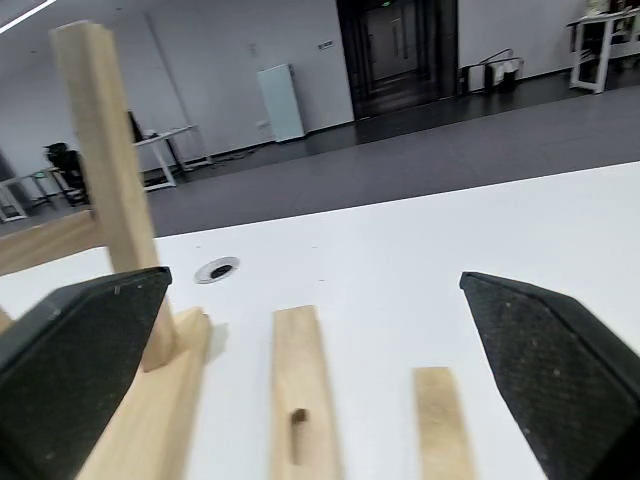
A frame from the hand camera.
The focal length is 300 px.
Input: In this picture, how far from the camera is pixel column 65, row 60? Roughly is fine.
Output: 15 centimetres
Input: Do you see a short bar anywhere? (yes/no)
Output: yes
